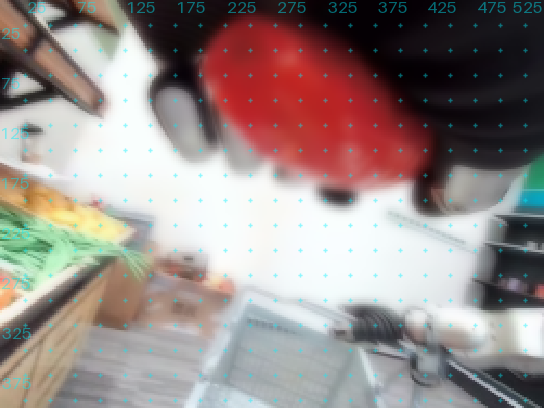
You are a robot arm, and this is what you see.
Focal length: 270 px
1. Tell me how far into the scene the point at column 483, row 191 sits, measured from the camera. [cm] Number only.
7.7
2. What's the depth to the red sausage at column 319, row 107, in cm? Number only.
5.5
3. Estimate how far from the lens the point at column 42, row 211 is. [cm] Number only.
88.3
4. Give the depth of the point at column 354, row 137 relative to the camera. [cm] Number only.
6.0
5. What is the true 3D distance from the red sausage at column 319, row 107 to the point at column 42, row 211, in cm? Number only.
110.8
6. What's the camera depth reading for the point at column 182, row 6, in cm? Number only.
6.3
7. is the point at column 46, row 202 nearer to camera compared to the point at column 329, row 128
nope
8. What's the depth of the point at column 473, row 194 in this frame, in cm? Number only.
7.9
